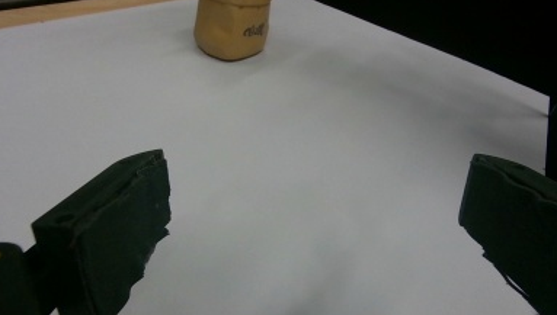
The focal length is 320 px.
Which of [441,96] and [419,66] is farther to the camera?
[419,66]

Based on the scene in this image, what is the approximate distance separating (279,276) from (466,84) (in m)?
0.382

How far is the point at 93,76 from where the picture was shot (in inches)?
11.32

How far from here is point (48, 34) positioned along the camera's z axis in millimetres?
328

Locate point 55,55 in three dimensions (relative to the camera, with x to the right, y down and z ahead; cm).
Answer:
(-21.1, -9.7, 30.1)

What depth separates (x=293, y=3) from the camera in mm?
541

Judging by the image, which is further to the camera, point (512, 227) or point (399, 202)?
point (399, 202)

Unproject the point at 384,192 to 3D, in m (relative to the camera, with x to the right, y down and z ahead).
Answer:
(0.081, 0.027, 0.240)

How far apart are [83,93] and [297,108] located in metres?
0.186

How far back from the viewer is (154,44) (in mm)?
352

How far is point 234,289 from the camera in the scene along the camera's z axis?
0.168 m

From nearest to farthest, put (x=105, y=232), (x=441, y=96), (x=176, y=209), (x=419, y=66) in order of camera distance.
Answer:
(x=105, y=232) < (x=176, y=209) < (x=441, y=96) < (x=419, y=66)

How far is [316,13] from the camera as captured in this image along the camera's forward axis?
52.2 centimetres

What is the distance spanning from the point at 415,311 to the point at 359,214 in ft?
0.222

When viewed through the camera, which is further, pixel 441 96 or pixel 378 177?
pixel 441 96

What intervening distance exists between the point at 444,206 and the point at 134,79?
0.289 meters

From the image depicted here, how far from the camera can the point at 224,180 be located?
22.2cm

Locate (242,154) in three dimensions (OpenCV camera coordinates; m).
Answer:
(-0.028, -0.002, 0.244)

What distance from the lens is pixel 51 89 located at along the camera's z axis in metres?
0.264

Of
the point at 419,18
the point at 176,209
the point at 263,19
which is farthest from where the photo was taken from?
the point at 419,18

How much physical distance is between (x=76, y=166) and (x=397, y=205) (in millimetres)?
225

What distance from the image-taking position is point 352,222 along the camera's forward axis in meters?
0.213

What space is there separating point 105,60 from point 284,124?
0.188 meters
